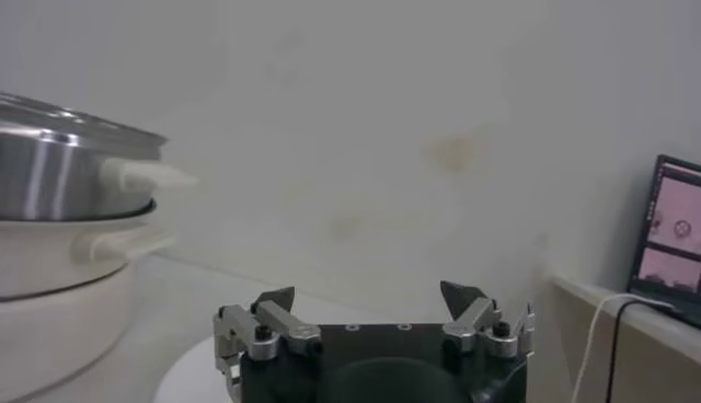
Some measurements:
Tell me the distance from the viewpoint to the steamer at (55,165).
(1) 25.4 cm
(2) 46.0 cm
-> (1)
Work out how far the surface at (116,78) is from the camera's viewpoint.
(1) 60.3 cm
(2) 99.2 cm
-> (1)
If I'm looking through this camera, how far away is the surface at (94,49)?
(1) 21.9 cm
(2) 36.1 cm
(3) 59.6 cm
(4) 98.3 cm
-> (3)
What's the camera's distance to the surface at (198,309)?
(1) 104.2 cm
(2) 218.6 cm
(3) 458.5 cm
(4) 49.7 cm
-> (4)
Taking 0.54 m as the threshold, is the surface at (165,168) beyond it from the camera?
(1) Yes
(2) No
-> (2)
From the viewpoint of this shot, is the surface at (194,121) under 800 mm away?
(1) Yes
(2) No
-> (1)
